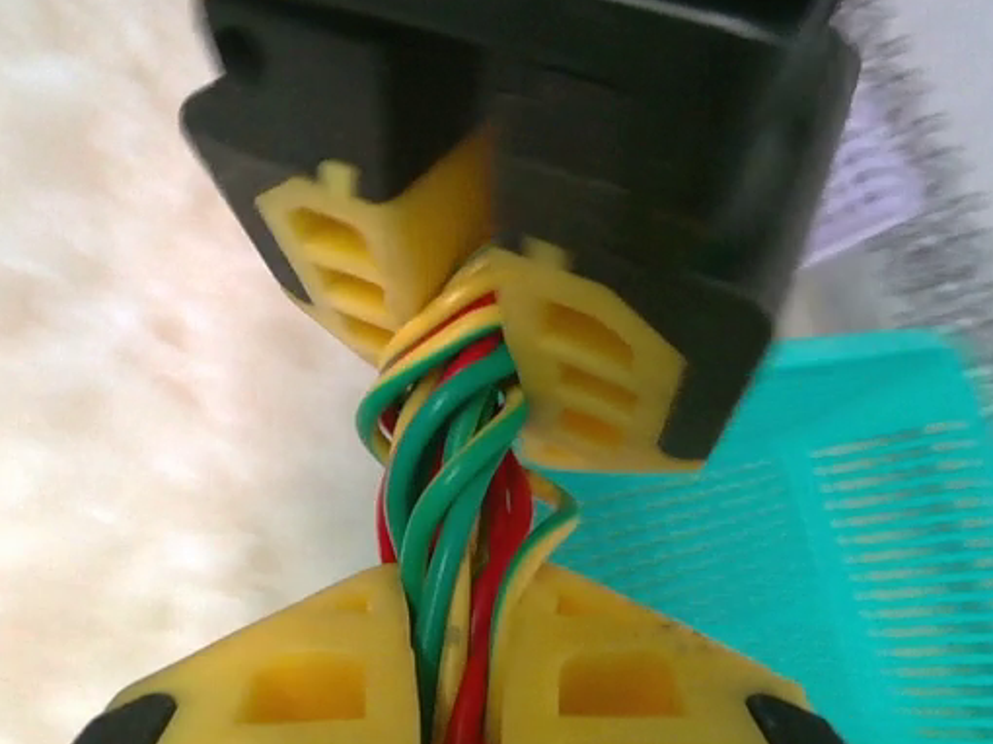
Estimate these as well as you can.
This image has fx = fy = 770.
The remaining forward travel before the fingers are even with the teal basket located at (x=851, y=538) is 28.5 centimetres.
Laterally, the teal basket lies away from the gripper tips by 23.6 centimetres right.
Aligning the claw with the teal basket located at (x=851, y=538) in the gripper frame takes 23.6 centimetres right and 24.3 centimetres down.
